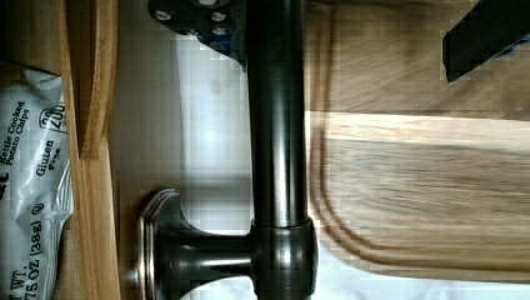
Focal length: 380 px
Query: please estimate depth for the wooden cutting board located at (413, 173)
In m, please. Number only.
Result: 0.211
